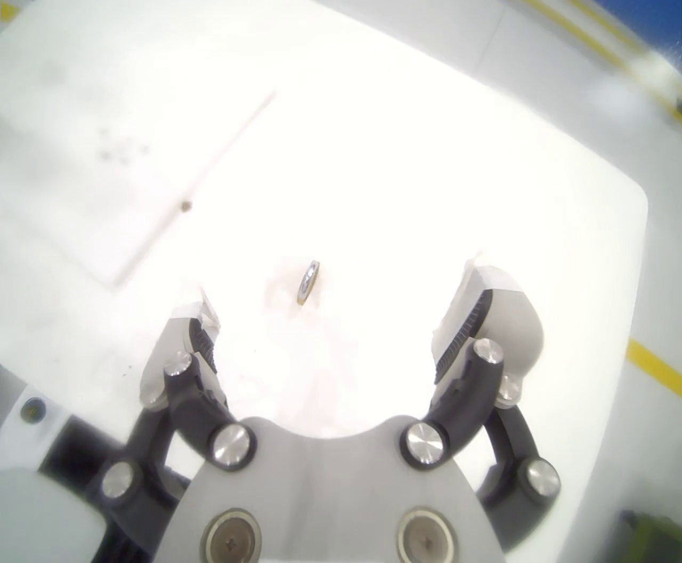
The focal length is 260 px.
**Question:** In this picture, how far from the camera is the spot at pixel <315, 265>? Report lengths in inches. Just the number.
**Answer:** 11.0

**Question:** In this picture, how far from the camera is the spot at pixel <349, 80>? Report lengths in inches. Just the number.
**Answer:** 13.0

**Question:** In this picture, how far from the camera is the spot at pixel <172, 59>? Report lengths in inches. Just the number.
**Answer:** 12.0

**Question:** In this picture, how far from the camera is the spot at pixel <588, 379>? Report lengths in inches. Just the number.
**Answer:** 11.9

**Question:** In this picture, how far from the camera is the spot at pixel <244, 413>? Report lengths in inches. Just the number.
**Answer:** 10.1

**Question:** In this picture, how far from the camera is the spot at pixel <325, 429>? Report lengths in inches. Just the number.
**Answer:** 10.4

